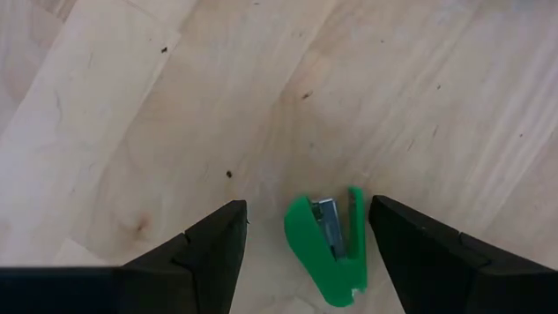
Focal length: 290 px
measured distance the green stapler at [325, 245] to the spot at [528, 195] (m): 0.07
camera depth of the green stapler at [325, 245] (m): 0.09
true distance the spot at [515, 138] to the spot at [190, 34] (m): 0.12
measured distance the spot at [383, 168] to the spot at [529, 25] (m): 0.07
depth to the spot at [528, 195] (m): 0.10
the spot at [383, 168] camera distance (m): 0.10
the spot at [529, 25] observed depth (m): 0.09
